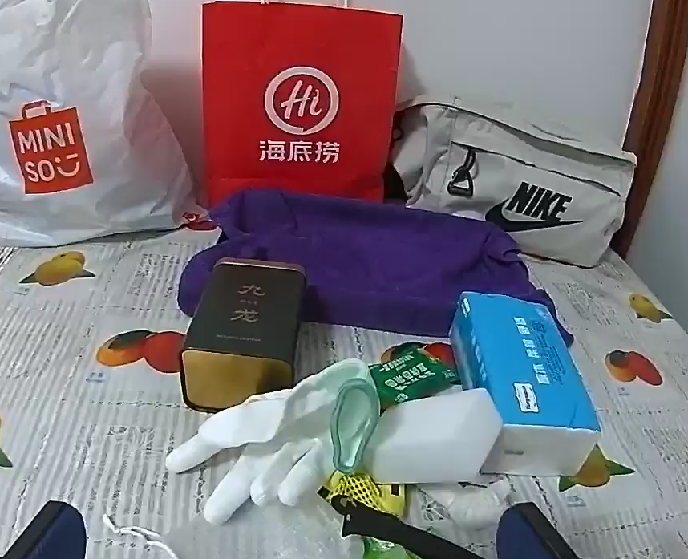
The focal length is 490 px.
distance camera to pixel (459, 29) = 25 in
depth reading for pixel (137, 540) = 10 in
range to pixel (587, 28) = 26 in
pixel (297, 467) camera distance = 10 in
